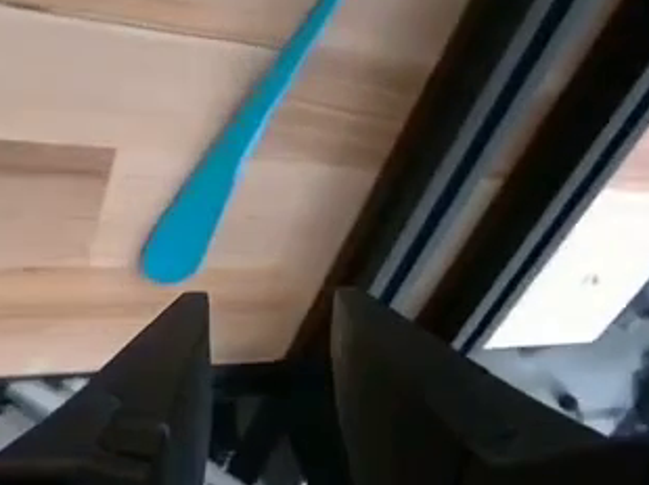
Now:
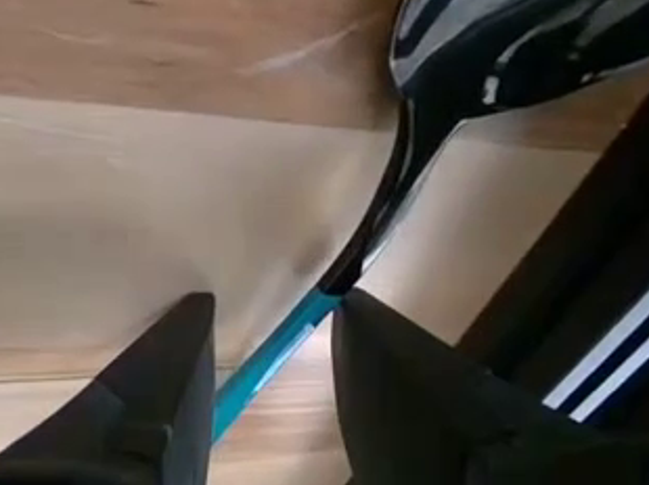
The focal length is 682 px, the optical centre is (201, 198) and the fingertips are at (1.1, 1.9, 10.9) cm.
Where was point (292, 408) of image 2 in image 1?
[328, 103]
